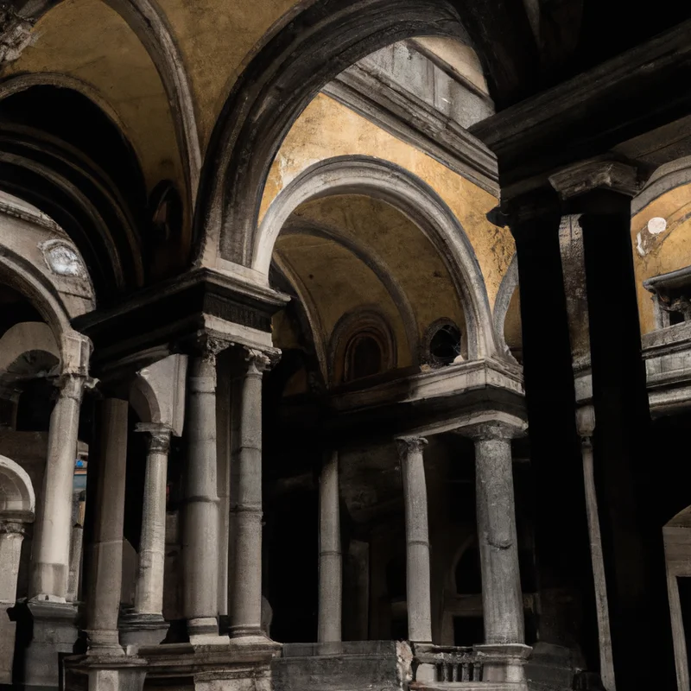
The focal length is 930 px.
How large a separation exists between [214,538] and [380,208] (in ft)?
19.0

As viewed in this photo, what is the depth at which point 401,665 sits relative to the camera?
9.41 meters

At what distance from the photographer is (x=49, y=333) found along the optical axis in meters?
16.9

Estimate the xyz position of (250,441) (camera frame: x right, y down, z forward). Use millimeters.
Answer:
(-925, 942, 9094)

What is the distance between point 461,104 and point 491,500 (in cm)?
559

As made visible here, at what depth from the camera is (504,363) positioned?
12867 millimetres

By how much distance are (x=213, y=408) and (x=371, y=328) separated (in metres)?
5.68

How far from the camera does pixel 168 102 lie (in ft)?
30.3

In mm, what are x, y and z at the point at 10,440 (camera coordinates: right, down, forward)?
(-6132, 1733, 17031)

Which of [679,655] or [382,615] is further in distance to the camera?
[382,615]

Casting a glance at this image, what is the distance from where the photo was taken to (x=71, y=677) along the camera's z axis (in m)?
9.09

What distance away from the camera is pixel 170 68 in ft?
29.4

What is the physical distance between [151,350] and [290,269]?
16.9 feet

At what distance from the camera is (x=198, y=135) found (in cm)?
927

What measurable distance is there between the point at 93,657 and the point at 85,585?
34.0 inches

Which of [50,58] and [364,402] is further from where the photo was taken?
[364,402]

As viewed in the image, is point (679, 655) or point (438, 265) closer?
point (679, 655)

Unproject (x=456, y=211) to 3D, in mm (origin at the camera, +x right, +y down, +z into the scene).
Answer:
(1527, -1848, 12789)

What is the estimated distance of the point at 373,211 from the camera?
41.8 ft

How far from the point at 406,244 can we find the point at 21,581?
10.3 meters

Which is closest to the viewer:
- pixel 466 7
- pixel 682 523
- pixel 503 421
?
pixel 466 7

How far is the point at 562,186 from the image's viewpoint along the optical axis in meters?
5.74

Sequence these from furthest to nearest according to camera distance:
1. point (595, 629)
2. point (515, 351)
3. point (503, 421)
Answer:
1. point (515, 351)
2. point (503, 421)
3. point (595, 629)
